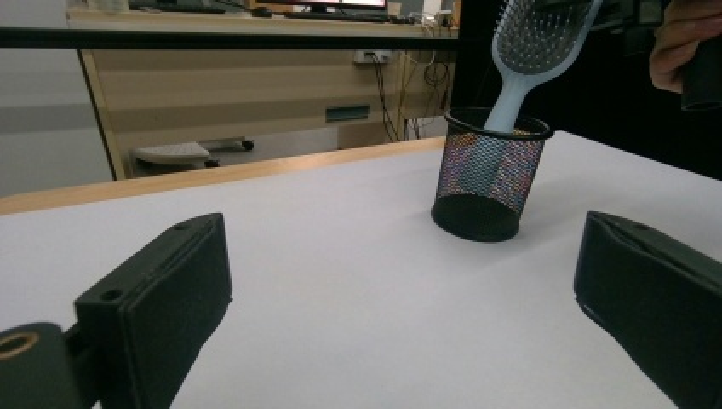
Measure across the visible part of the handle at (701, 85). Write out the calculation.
True span ≈ 4.5 cm
Edges: (701, 43), (701, 109)
Span in pixels = 109 − 43 = 66 px
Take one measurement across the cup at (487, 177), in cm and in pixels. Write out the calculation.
True span ≈ 9.3 cm
Edges: (475, 239), (497, 133)
Span in pixels = √((497 − 475)² + (239 − 133)²) = 108 px
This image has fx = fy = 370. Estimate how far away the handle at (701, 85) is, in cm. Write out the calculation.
Depth = focal length × true span / span in pixels = 370 × 4.5 / 66 = 25.2 cm
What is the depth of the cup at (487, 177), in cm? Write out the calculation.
Depth = focal length × true span / span in pixels = 370 × 9.3 / 108 = 31.9 cm
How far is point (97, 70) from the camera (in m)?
1.113
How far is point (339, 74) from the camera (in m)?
1.509
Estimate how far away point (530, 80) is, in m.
0.308
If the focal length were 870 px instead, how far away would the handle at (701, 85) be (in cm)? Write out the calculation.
Depth = focal length × true span / span in pixels = 870 × 4.5 / 66 = 59.3 cm
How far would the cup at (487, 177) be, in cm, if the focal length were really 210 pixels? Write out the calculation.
Depth = focal length × true span / span in pixels = 210 × 9.3 / 108 = 18.1 cm
